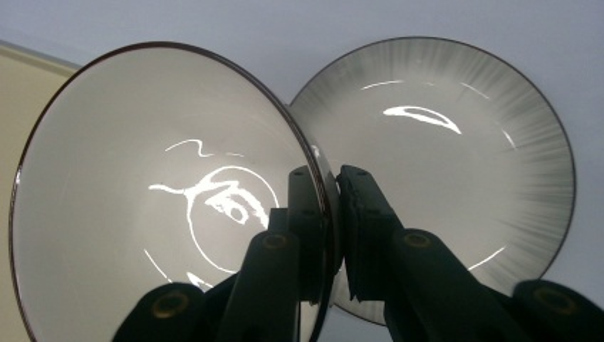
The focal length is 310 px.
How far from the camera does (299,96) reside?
204mm

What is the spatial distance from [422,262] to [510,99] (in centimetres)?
17.3

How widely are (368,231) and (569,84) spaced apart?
221 mm

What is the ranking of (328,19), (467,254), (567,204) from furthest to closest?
(328,19), (467,254), (567,204)

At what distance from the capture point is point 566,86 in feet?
0.673

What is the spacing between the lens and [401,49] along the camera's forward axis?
19.5 centimetres

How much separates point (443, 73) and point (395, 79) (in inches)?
1.17

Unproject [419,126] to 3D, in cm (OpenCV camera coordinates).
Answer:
(8.1, -3.1, 21.2)

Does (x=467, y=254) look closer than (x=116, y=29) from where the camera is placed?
Yes

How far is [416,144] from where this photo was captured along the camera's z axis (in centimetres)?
21.4

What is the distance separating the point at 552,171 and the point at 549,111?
0.036 metres

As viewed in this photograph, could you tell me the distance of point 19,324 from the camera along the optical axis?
0.903 ft

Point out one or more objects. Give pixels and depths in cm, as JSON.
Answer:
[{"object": "plate", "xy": [457, 171], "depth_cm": 20.7}]

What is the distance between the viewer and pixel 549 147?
18.2 cm

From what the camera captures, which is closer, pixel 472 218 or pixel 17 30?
pixel 472 218

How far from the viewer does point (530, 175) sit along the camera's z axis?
18.7 cm

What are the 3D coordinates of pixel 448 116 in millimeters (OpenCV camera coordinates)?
(97, -36, 204)

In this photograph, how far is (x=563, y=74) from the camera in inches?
8.09
